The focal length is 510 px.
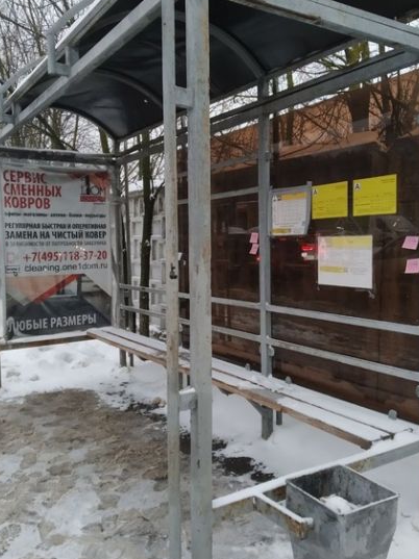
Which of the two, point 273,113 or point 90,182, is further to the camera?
point 90,182

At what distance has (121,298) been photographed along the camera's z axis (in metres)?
6.06

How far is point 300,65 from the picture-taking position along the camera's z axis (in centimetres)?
358

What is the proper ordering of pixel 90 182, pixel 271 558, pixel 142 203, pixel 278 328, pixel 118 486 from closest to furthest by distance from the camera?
pixel 271 558
pixel 118 486
pixel 278 328
pixel 90 182
pixel 142 203

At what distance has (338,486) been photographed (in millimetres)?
2325

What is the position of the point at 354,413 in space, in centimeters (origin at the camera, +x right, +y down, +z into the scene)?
(85, 79, 303)

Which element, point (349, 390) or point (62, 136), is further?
point (62, 136)

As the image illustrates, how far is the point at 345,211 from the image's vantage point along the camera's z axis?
326 centimetres

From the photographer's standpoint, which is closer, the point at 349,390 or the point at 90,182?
the point at 349,390

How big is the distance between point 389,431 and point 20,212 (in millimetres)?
4290

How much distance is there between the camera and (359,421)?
114 inches

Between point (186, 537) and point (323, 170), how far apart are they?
7.84 feet

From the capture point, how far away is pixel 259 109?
375 centimetres

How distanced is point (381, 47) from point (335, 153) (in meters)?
2.24

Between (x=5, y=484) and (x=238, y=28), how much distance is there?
11.2ft

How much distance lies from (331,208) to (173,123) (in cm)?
174

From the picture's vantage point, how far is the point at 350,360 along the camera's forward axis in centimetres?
325

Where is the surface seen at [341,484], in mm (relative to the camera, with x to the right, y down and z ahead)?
(590, 920, 2315)

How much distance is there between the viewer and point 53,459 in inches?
146

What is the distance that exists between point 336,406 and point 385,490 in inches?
43.5

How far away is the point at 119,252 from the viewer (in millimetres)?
6029

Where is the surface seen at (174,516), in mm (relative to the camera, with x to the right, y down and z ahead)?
(-136, 919, 1985)

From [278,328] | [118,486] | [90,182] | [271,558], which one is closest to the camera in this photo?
[271,558]
